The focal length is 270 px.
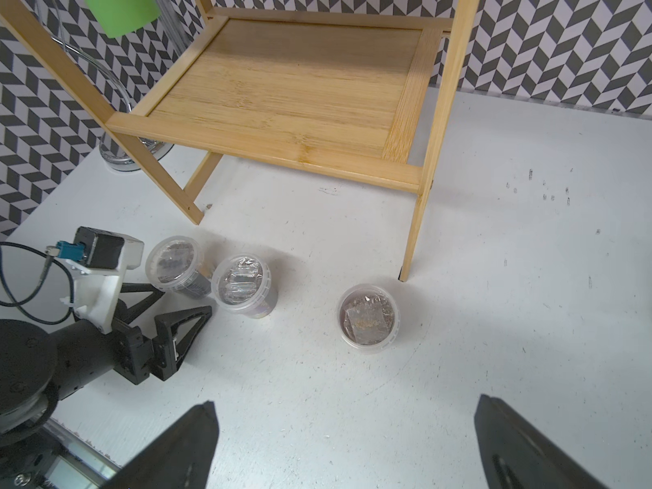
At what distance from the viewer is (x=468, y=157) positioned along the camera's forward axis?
0.450m

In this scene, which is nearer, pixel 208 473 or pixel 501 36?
pixel 208 473

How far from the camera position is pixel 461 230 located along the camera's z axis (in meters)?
0.388

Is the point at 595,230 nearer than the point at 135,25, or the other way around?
the point at 595,230

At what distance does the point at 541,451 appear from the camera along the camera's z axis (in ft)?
0.205

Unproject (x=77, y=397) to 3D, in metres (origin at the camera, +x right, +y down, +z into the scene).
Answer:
(-0.305, 0.176, 0.331)

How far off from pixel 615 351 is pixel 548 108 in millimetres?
387

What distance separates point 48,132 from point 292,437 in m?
0.688

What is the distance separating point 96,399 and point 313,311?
0.282 metres

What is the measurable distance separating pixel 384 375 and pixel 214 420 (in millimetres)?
257

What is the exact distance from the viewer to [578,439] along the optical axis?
26.2cm

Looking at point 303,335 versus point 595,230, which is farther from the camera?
point 595,230

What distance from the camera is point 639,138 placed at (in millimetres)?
430

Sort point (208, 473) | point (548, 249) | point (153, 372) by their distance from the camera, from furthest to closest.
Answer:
point (548, 249), point (153, 372), point (208, 473)

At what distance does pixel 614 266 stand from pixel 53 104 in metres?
0.956

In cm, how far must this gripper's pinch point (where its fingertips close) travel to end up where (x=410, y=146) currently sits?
20.5

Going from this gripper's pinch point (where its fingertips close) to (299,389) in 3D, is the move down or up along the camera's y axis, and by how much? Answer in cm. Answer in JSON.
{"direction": "down", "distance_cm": 10.4}

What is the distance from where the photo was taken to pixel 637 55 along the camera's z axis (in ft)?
1.372

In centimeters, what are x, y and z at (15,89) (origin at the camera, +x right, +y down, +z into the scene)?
(-53.7, -24.8, 49.5)

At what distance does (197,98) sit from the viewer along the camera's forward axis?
0.998 ft

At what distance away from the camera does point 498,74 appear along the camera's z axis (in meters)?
0.511

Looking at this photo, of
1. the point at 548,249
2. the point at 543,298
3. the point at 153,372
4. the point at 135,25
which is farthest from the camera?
the point at 135,25

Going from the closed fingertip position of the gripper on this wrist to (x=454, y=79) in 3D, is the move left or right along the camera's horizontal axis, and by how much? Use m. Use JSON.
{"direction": "right", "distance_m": 0.064}

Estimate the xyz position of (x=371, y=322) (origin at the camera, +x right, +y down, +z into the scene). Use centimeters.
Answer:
(4.8, 7.7, 28.2)

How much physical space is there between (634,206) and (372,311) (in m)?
0.413

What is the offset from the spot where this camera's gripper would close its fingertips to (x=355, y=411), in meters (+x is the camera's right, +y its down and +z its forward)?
(0.030, 0.119, 0.202)

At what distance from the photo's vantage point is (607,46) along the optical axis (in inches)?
16.70
